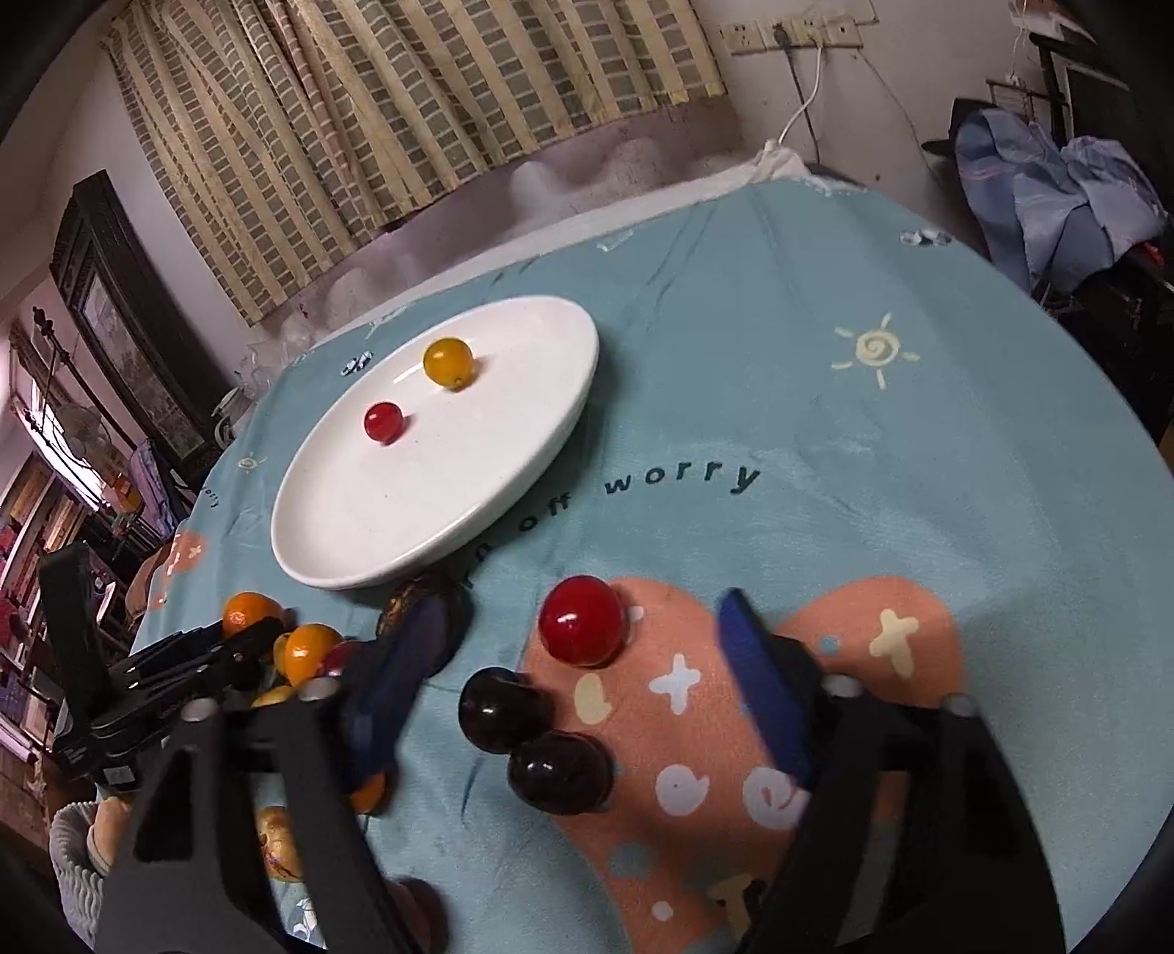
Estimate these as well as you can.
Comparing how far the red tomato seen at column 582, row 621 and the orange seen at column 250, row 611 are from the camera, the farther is the orange.
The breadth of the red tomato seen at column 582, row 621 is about 0.03 meters.
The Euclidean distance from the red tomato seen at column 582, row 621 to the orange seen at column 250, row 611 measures 0.21 meters.
